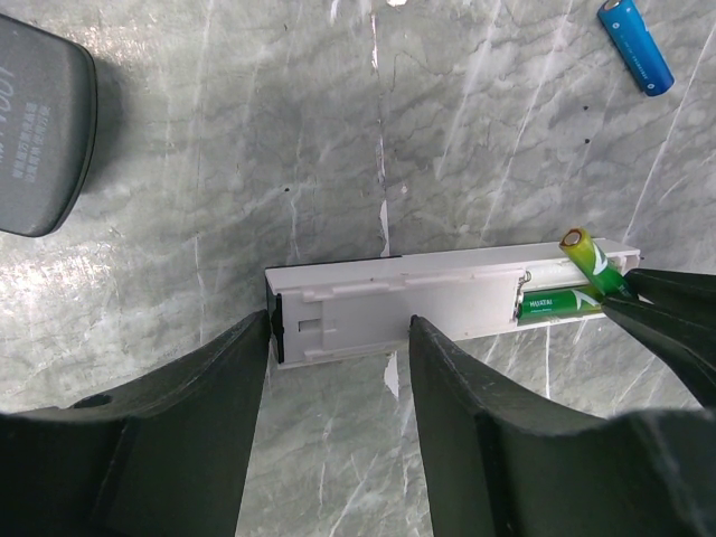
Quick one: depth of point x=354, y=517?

about 0.208 m

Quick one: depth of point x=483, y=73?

about 0.155 m

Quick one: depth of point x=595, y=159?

about 0.184 m

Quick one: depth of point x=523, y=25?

about 0.154 m

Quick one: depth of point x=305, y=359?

about 0.144 m

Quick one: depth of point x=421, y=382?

about 0.123 m

